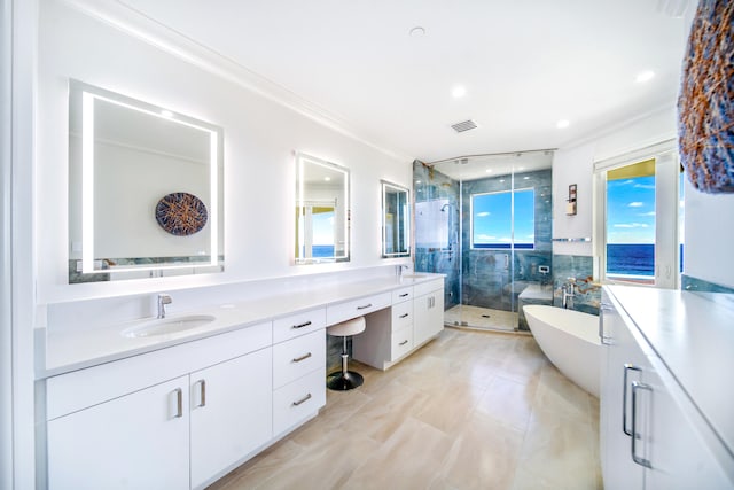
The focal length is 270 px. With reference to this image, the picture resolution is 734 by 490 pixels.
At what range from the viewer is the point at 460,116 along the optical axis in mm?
2598

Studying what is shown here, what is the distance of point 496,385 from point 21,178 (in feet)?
9.92

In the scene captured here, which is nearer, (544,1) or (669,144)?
(544,1)

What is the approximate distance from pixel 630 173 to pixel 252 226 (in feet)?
12.7

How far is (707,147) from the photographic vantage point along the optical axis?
50cm

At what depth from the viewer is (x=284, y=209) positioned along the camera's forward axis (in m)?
2.25

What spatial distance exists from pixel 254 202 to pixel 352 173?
1.26m

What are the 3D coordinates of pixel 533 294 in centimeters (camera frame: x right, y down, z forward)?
(252, 75, 401)

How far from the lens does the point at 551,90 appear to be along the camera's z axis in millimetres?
2141

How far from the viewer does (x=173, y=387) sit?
1.20 metres

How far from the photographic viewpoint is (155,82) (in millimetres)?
1562

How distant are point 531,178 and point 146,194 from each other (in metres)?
4.74

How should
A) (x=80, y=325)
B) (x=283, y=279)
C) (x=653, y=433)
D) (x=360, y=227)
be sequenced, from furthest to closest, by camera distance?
(x=360, y=227)
(x=283, y=279)
(x=80, y=325)
(x=653, y=433)

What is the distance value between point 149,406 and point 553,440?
2.32 meters

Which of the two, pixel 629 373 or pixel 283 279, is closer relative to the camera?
pixel 629 373

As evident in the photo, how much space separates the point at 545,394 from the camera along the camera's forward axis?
7.40 feet

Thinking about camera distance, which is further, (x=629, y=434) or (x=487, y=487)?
(x=487, y=487)

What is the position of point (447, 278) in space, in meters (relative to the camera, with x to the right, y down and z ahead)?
(1.39, 0.57, 4.56)

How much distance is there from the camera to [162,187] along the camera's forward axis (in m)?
1.59

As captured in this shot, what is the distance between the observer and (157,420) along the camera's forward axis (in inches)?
45.7

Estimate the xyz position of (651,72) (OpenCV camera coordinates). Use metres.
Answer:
(2.08, -1.25, 1.93)

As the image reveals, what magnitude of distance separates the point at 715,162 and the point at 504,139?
3102 mm

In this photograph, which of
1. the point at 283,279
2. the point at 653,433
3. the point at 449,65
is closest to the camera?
the point at 653,433
